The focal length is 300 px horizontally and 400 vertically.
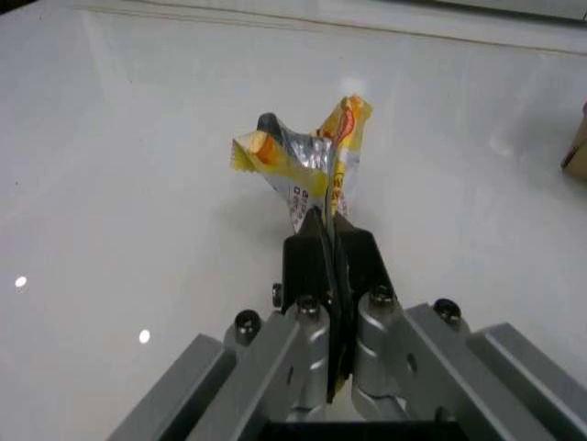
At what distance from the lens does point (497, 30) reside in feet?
0.917

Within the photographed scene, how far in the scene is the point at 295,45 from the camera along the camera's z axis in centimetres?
27.0

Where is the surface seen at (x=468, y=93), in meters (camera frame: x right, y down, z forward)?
(0.131, -0.071, 0.220)

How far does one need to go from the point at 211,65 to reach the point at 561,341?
25.6cm

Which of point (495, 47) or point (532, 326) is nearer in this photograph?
point (532, 326)

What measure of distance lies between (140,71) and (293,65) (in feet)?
0.419

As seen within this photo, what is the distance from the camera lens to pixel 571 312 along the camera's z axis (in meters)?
0.121

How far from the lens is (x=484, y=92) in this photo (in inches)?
8.69

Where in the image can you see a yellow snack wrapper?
(303, 165)

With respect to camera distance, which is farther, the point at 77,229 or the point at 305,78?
the point at 305,78

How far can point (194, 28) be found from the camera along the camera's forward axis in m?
0.298

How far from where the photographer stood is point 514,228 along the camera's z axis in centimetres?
14.7

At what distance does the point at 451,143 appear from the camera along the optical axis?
0.186 metres

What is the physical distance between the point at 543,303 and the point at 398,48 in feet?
0.654

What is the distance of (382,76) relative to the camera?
23.5cm

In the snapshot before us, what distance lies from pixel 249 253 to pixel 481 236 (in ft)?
0.371

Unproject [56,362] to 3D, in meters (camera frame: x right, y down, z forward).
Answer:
(-0.090, 0.040, 0.112)

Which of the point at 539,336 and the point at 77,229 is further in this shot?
the point at 77,229
